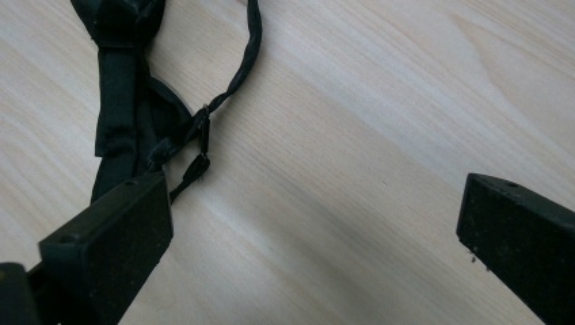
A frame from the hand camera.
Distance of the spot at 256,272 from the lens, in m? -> 0.148 meters
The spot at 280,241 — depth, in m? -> 0.148 meters
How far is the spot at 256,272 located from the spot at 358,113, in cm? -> 9.5 centimeters
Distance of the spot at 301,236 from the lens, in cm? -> 14.7 centimeters
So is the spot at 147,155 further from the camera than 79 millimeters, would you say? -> yes
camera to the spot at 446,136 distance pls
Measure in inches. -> 5.6 inches
